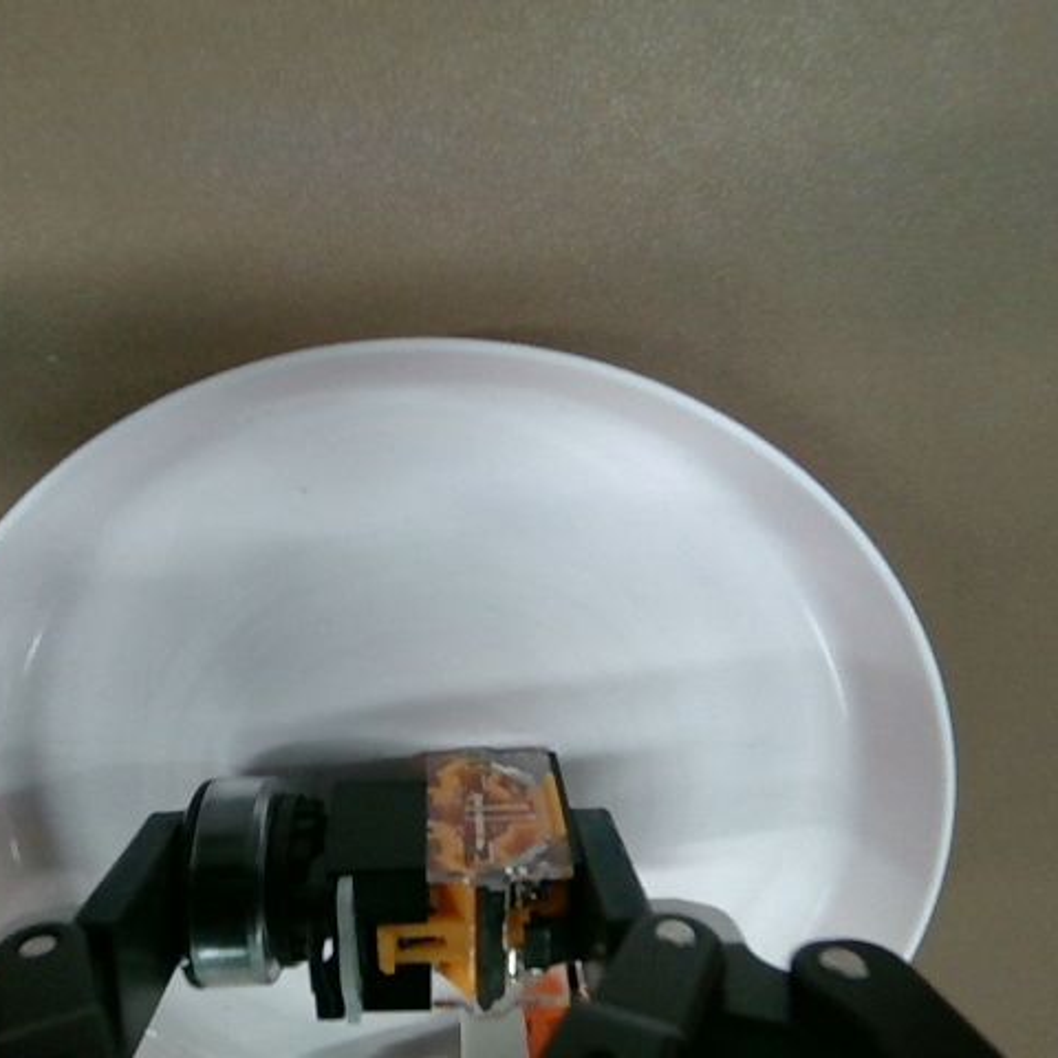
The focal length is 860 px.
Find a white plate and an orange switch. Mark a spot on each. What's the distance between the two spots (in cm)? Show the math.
White plate: pixel (430, 530), depth ~ 14.8 cm
Orange switch: pixel (461, 871), depth ~ 13.2 cm
Offset in the image plane ~ 5.3 cm
Depth offset = 14.8 - 13.2 = 1.6 cm
Distance = sqrt(offset in the image plane**2 + depth offset**2) = sqrt(5.3**2 + 1.6**2) = 5.5 cm
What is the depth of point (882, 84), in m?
0.130
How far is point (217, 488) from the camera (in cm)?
14.3
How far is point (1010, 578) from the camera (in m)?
0.156
